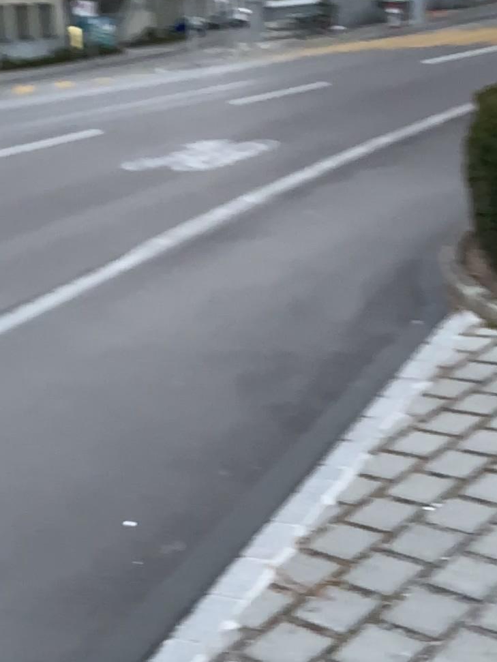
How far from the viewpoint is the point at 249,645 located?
8.94ft

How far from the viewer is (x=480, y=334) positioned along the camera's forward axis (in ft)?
15.5

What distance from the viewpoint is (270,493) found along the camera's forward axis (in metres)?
3.53

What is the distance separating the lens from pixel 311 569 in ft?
10.0

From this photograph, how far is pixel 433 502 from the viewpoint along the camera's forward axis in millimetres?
3340

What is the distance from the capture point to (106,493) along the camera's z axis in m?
3.63

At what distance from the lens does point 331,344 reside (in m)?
4.80

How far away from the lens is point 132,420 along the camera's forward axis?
421 cm
